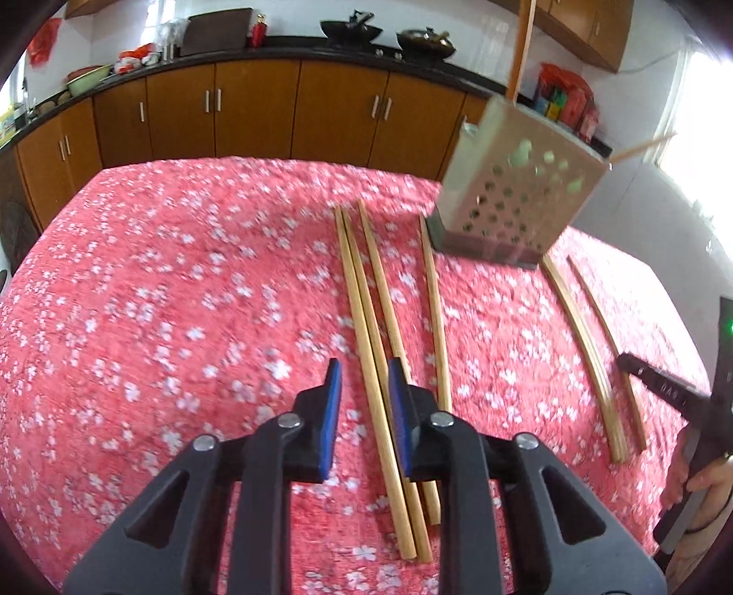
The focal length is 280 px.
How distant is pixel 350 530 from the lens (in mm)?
97

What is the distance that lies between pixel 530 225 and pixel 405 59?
1363mm

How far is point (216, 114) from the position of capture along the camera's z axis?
92.9cm

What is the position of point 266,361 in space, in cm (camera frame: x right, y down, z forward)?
(-5.4, 3.4, 14.5)

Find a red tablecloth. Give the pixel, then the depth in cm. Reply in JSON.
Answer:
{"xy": [183, 284], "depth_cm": 16.3}

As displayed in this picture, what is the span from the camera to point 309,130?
1.090 meters

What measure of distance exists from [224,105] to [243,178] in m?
1.087

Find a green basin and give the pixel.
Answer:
(90, 79)

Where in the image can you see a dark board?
(215,32)

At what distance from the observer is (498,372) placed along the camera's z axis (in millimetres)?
170

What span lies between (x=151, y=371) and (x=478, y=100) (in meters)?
1.478

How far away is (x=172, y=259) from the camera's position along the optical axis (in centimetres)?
17.4

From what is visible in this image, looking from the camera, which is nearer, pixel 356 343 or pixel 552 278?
pixel 356 343

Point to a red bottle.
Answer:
[258,31]

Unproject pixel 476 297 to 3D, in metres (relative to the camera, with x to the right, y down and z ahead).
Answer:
(0.088, -0.001, 0.213)

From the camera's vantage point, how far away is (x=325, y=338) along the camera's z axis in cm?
16.3

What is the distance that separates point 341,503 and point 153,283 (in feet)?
0.595

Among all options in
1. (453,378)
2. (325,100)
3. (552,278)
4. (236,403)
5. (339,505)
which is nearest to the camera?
(339,505)

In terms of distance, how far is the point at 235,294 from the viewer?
168 millimetres

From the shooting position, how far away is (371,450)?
0.412 ft

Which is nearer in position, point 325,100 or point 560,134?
point 560,134
